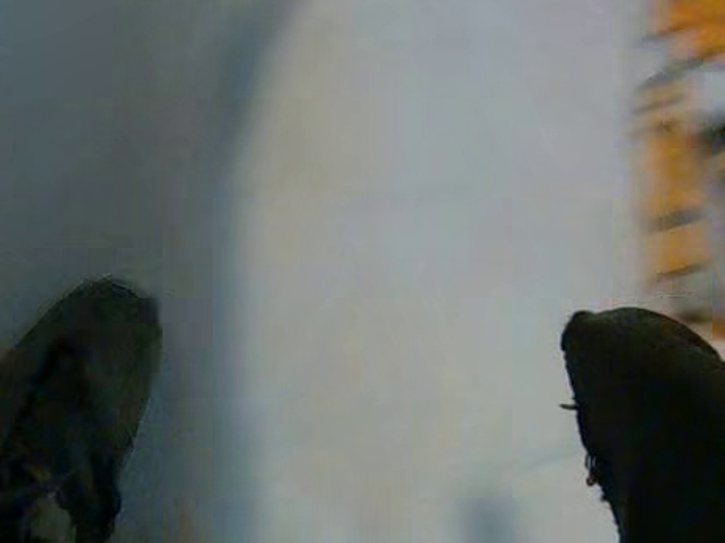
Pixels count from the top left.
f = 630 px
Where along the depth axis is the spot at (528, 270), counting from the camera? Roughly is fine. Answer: 10 in
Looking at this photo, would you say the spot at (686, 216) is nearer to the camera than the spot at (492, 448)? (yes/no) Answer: no
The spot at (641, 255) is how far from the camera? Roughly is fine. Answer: 11 in
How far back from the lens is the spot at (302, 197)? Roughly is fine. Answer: 10 in
